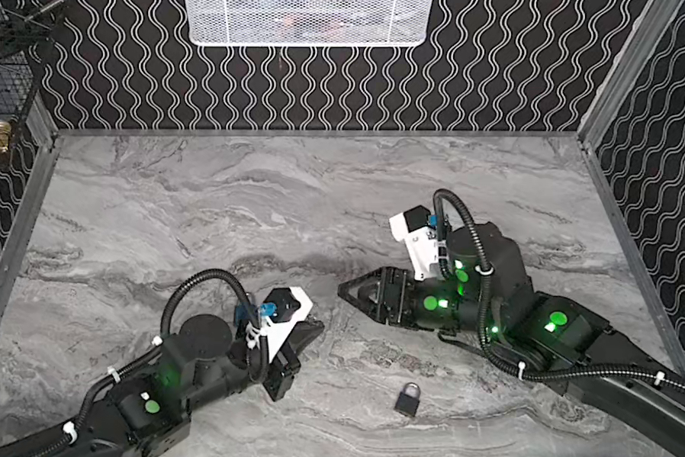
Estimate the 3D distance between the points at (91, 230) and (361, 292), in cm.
57.1
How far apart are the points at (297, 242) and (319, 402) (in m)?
0.292
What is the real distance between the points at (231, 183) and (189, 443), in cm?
49.6
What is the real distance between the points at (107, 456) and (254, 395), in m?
0.357
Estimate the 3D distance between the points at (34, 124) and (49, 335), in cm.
49.4
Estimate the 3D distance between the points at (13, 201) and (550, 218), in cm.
105.3
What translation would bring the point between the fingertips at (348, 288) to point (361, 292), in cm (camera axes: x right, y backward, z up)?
1.9, -1.4, -0.7
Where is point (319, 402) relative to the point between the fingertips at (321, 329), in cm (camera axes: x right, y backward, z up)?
0.4, -11.7, -14.0
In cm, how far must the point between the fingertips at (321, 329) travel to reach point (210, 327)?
19.5
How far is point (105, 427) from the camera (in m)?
0.559
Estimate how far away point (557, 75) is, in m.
1.145
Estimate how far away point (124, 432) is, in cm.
56.6
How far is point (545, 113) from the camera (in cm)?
122.3
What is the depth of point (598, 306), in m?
0.976
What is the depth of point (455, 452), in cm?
82.5
